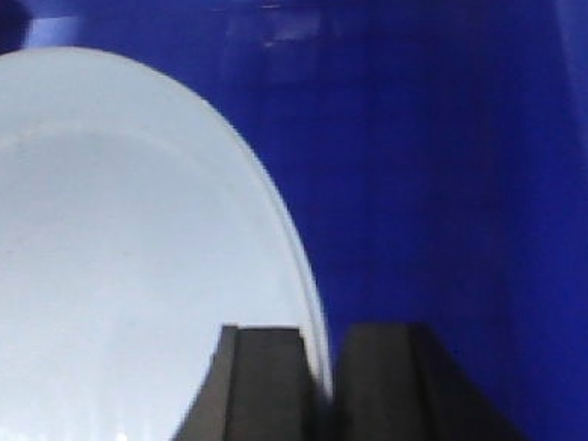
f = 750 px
Prompt: ok so point column 235, row 107 and point column 200, row 391, which one is further away from the camera in this shot
Response: point column 235, row 107

Prompt: What's the distance to point column 510, row 147 from the camera position, in cm? Leave out the unit.
Response: 33.2

Prompt: If you measured straight from point column 235, row 107 to point column 365, row 59 with a ruler, what would you get, in cm? Leave out the unit.
Response: 8.4

Prompt: Estimate depth: point column 328, row 378. Give it in cm. Leave out the unit.
Response: 10.5

